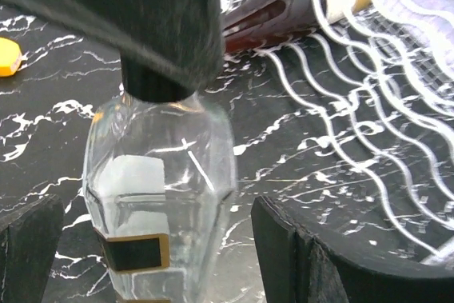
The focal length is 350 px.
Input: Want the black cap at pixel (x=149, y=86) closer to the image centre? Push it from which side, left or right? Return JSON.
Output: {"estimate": "left"}
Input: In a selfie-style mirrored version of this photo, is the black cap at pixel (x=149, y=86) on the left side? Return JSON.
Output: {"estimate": "no"}
